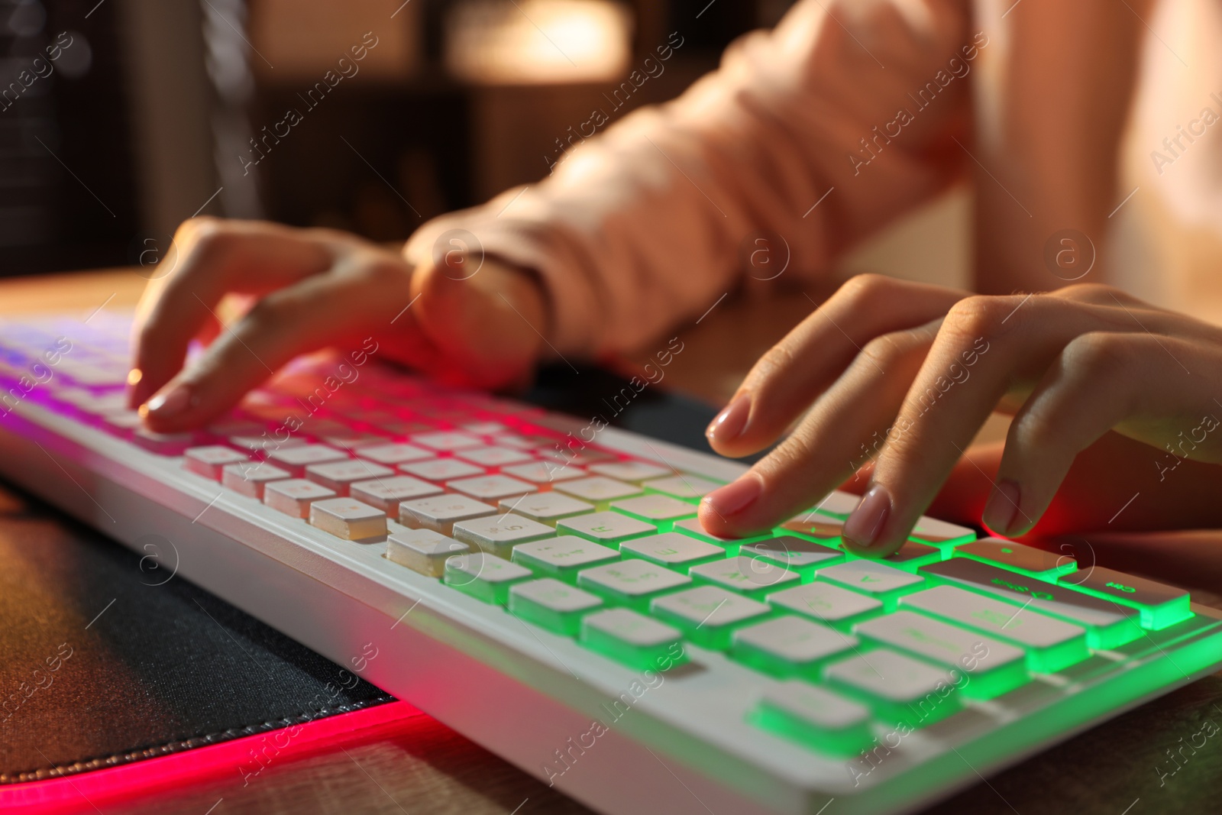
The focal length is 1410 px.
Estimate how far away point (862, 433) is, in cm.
27.0
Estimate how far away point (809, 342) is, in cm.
28.5
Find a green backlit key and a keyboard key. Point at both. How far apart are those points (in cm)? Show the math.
Green backlit key: pixel (1005, 625), depth ≈ 21.7 cm
Keyboard key: pixel (1042, 599), depth ≈ 22.7 cm
Gap across the image ≈ 0.9 cm
Depth gap = 22.7 - 21.7 = 1.0 cm
Distance = √(gap across the image² + depth gap²) = √(0.9² + 1.0²) = 1.3 cm
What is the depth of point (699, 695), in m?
0.201
